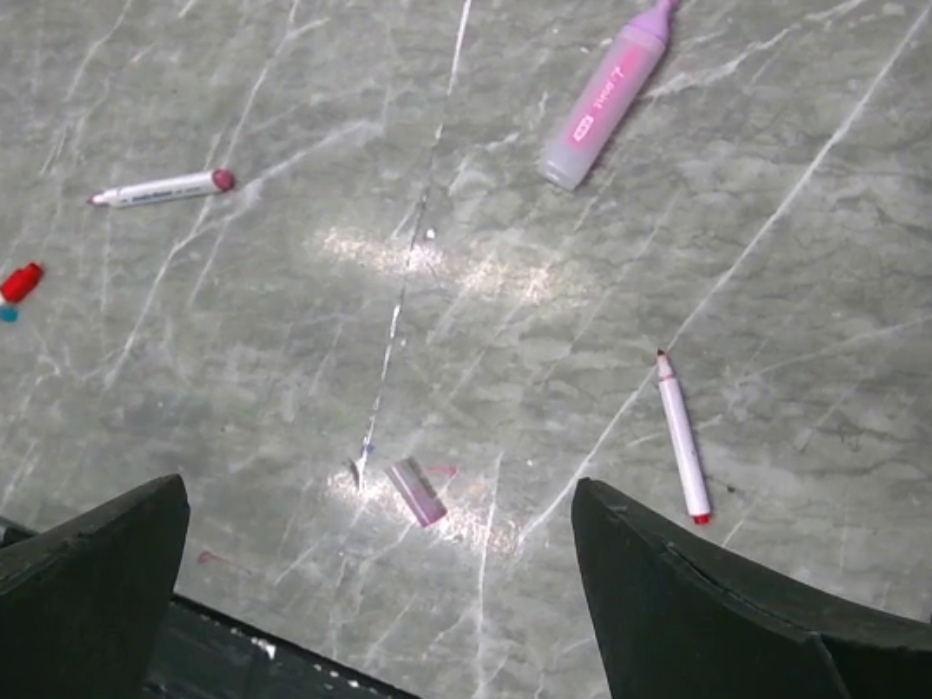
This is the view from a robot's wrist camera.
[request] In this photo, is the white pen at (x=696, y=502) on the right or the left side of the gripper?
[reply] Right
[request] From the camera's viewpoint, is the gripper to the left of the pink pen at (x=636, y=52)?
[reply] Yes
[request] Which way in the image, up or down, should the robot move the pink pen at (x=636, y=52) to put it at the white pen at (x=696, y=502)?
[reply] Down
